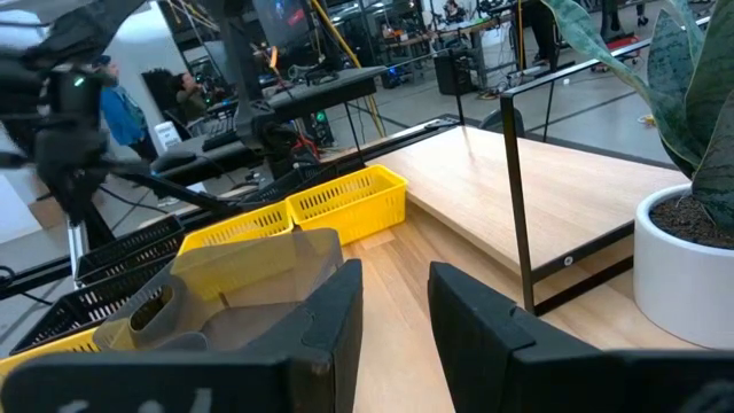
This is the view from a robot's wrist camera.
The arm's lateral step to align the jaws with the potted plant at [689, 230] is 18.9 centimetres to the right.
The distance from the camera to the potted plant at [689, 230] is 22.6 centimetres.
